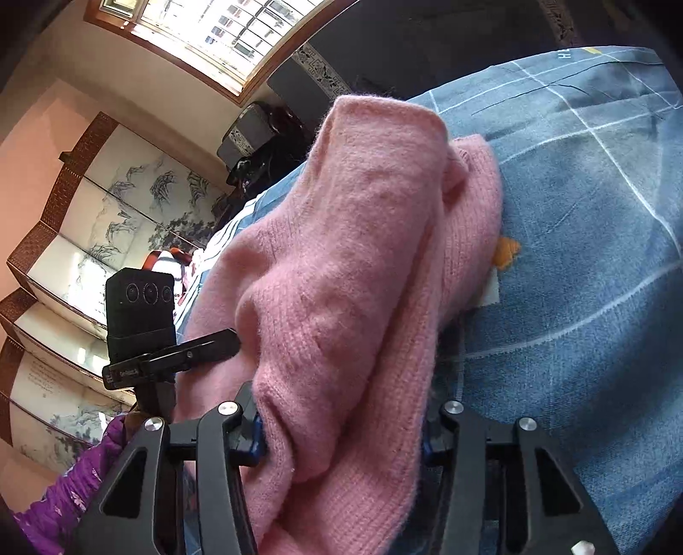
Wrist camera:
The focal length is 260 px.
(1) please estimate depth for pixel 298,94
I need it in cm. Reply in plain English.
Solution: From the lens, pixel 298,94 is about 100.1 centimetres away.
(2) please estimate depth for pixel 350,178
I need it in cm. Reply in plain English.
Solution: From the lens, pixel 350,178 is about 8.8 centimetres away.
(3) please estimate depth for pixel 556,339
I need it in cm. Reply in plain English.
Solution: From the lens, pixel 556,339 is about 8.3 centimetres away.
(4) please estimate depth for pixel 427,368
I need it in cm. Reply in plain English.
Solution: From the lens, pixel 427,368 is about 8.3 centimetres away.
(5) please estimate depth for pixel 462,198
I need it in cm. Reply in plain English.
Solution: From the lens, pixel 462,198 is about 12.5 centimetres away.
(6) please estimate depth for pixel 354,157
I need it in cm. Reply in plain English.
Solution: From the lens, pixel 354,157 is about 9.0 centimetres away.
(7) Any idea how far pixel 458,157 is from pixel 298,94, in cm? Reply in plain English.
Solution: Between pixel 458,157 and pixel 298,94, the distance is 126.3 centimetres.
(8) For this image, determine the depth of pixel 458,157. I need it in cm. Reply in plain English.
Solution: The range from the camera to pixel 458,157 is 12.8 centimetres.
